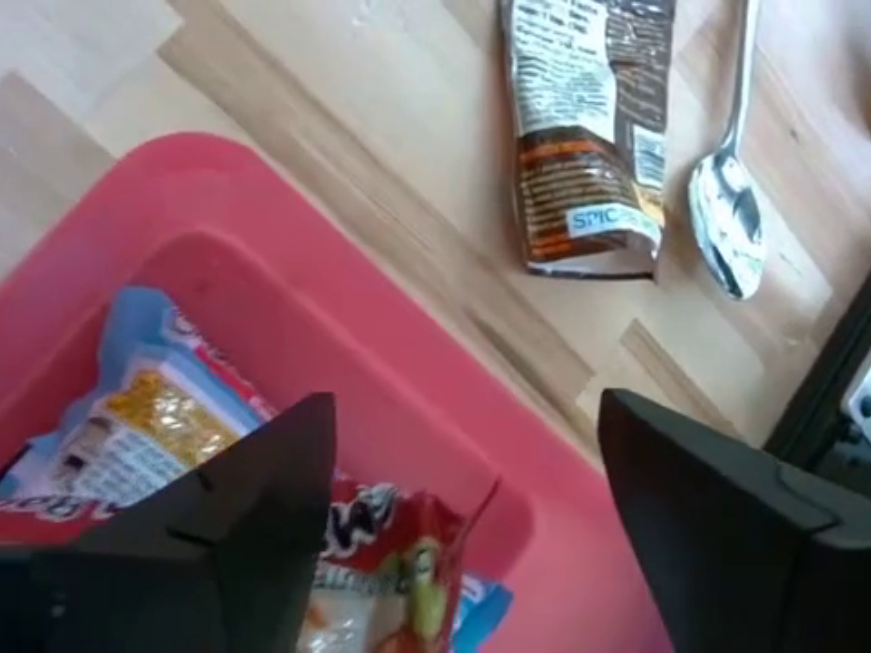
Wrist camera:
Input: In the end effector's frame, what displacement reaches the ramen packet seen at [587, 46] (cm)?
Output: 5 right, 8 up, 15 forward
Input: To grab the spoon seen at [724, 207], do I steer left or right?
Output: right
Input: Distance the end effector must still advance to draw level with the spoon seen at [724, 207] (cm)? Number only.
Output: 14
